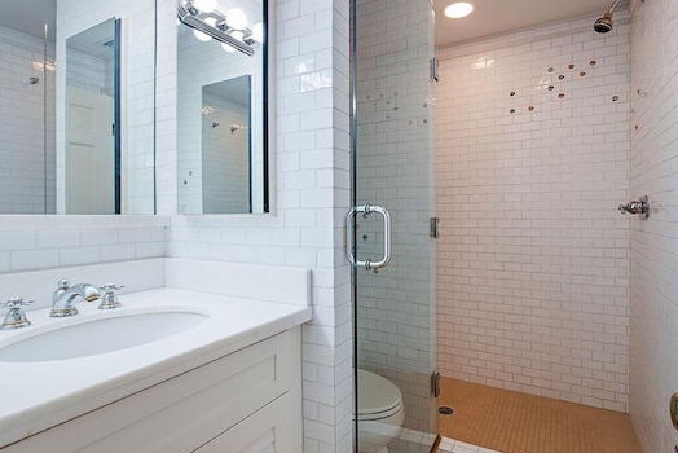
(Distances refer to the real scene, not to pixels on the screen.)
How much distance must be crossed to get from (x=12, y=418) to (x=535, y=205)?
8.51ft

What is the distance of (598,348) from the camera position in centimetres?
224

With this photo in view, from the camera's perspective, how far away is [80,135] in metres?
1.42

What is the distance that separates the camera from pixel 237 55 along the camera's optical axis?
134 centimetres

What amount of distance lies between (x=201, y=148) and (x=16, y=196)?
570 millimetres

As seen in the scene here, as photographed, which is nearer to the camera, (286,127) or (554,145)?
(286,127)

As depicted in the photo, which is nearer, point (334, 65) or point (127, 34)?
point (334, 65)

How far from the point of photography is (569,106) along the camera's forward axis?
2277 millimetres

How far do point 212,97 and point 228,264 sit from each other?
0.62m

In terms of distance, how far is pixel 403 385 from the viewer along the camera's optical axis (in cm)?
163

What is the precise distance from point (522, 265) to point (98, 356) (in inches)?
94.9

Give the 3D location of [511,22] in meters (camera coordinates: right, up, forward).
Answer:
(1.12, 1.31, 2.29)

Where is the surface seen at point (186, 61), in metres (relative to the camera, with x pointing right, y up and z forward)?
(-0.59, 0.64, 1.48)

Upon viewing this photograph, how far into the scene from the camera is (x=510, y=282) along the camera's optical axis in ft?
8.25

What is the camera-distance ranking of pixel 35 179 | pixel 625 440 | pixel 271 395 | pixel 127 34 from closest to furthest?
pixel 271 395, pixel 35 179, pixel 127 34, pixel 625 440

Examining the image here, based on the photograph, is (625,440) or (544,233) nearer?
(625,440)

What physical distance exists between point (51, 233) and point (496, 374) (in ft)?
8.62

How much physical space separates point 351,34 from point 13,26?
3.52 feet

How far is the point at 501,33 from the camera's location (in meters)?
2.44

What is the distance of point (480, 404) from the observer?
7.73ft

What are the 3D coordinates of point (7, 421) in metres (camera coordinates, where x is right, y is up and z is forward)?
(-0.49, -0.29, 0.59)

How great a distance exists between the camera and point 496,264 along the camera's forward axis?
101 inches

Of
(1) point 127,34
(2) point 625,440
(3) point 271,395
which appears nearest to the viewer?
(3) point 271,395
